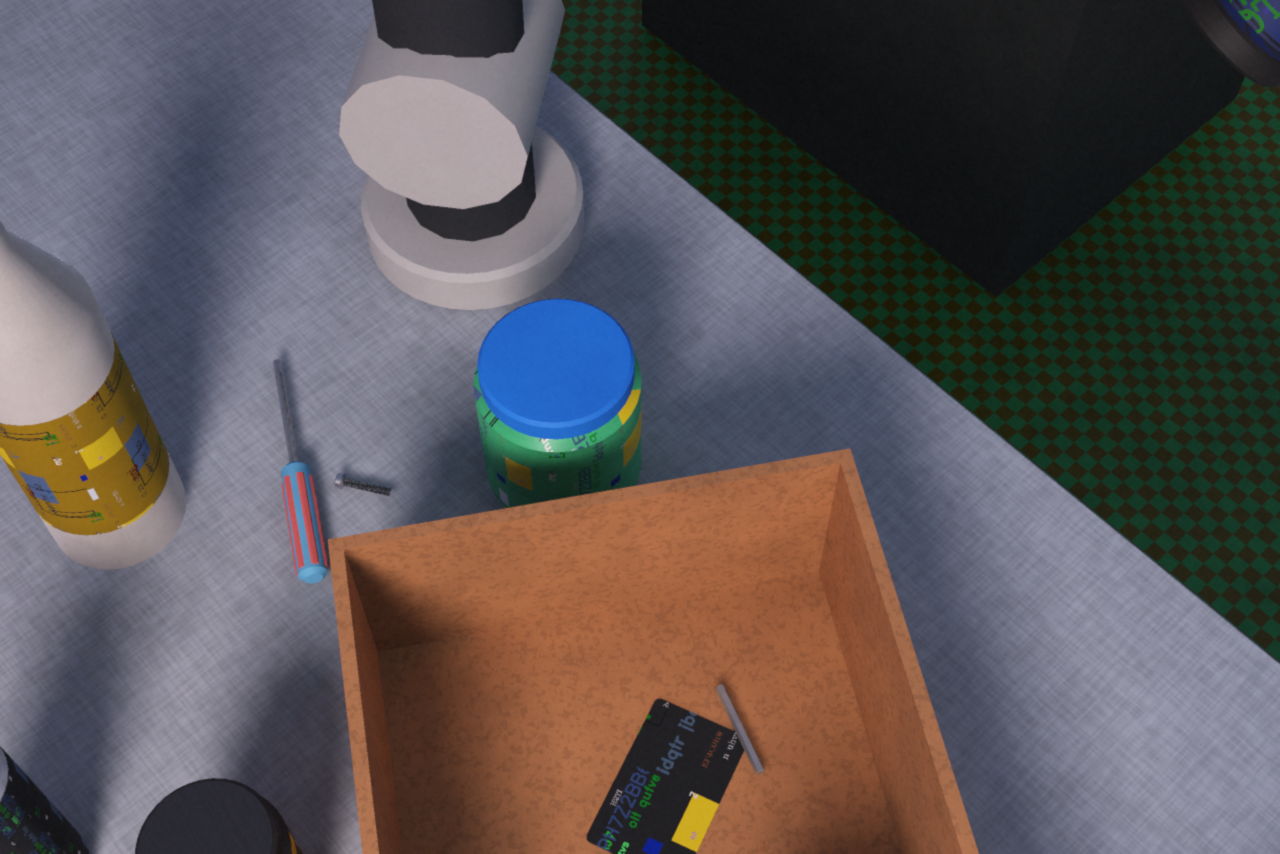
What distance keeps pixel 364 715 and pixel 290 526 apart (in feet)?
0.648

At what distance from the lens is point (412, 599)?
2.734ft

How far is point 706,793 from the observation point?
32.75 inches

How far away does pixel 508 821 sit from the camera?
825 mm

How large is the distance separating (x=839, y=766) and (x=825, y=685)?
0.149ft

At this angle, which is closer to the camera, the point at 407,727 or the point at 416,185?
the point at 407,727

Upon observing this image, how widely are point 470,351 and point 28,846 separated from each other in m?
0.385

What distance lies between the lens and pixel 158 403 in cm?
96.5

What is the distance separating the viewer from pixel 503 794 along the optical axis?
833mm

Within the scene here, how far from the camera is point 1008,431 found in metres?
1.926

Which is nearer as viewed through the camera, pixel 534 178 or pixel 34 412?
pixel 34 412

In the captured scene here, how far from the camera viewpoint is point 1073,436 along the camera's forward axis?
1922 millimetres

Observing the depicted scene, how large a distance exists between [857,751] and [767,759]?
4.7 cm

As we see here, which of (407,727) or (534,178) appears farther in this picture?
(534,178)

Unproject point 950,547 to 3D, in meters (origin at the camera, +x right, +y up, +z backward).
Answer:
(0.175, -0.068, -0.912)

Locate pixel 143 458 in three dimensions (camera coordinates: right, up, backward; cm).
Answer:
(-26.2, -1.7, -85.4)

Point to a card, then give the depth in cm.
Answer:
(667, 784), 83.4 cm

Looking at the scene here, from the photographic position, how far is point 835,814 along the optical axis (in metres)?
0.827
